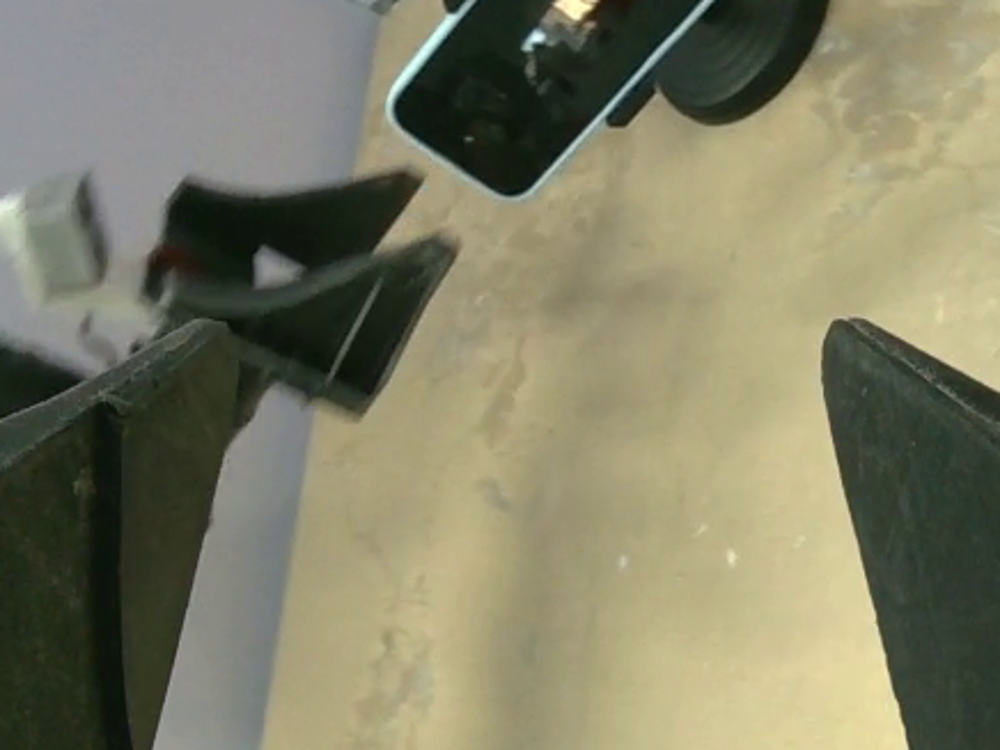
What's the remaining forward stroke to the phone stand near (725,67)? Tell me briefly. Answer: 289 mm ahead.
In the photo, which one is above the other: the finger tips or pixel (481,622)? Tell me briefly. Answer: In the photo, the finger tips are above pixel (481,622).
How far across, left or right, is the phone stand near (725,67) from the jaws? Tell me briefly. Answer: 93 mm to the right, roughly.
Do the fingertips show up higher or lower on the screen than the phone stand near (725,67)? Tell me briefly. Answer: The fingertips are lower in the 2D image.
